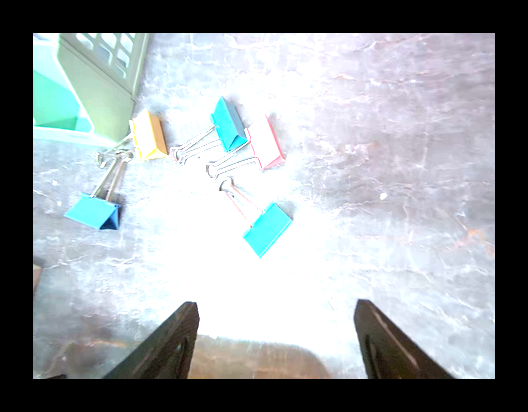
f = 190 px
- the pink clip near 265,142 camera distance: 22.6 centimeters
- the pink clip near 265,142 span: 5.4 centimeters
